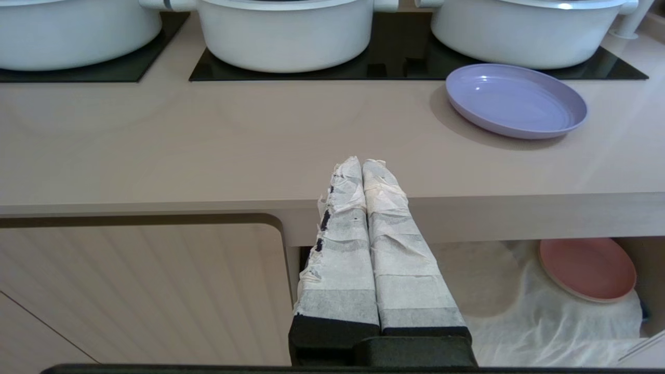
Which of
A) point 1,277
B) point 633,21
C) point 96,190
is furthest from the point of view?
point 633,21

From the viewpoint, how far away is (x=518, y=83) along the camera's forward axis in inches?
21.66

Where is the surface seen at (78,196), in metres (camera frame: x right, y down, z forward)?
(-0.284, 0.006, 0.370)

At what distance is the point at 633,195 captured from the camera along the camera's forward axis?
1.277 ft

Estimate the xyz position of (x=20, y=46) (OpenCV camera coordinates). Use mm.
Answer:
(-490, -226, 523)

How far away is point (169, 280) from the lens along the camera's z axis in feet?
1.503

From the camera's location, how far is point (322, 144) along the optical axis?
0.442 meters

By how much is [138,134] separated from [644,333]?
1.093 meters

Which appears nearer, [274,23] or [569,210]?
[569,210]

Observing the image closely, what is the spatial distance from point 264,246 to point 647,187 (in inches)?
18.07

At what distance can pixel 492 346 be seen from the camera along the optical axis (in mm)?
740

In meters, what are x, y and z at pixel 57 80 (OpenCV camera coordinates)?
(-0.451, -0.181, 0.544)

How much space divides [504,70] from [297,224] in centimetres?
43.3

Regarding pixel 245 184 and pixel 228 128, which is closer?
pixel 245 184

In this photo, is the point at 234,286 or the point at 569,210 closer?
the point at 569,210

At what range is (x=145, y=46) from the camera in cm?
63.8

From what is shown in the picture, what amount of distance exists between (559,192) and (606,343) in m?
0.613

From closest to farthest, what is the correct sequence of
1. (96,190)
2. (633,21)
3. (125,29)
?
1. (96,190)
2. (125,29)
3. (633,21)

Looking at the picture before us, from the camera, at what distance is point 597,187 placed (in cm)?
39.2

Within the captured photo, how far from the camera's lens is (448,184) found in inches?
15.36

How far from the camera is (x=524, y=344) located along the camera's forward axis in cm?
74.0

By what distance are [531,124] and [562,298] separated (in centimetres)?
48.0

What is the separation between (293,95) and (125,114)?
24.5 cm
